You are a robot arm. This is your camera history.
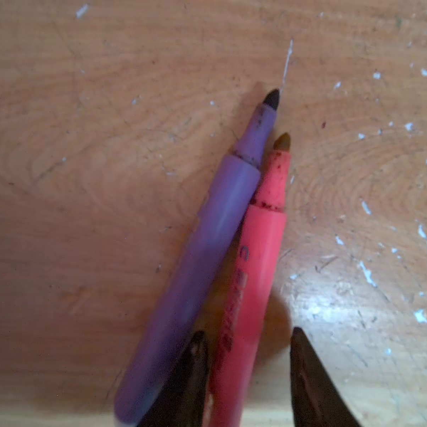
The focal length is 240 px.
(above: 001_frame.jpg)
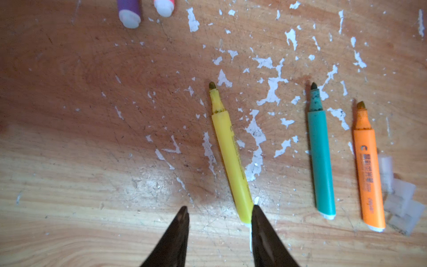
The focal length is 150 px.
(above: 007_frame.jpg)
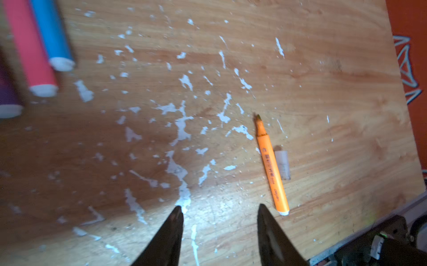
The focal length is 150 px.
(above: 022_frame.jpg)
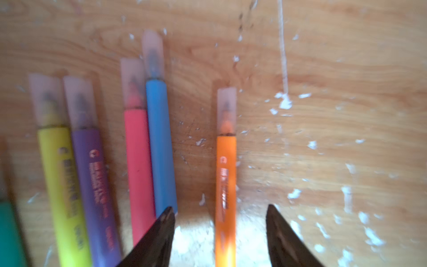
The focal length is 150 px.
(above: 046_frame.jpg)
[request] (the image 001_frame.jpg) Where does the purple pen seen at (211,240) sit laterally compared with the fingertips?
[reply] 1.0 cm left to line up with the purple pen seen at (211,240).
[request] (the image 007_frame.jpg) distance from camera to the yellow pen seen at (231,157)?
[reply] The yellow pen seen at (231,157) sits about 12.9 cm away.
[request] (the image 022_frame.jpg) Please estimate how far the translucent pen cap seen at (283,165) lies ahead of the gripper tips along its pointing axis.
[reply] 9.5 cm ahead.
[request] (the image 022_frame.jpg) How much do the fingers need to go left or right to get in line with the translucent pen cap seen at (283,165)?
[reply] Close to 8.9 cm right.
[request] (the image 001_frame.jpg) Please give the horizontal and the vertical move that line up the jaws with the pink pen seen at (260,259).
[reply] Roughly 0.7 cm right and 3.5 cm up.
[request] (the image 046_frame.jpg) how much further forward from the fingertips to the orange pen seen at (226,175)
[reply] That'd be 2.5 cm.
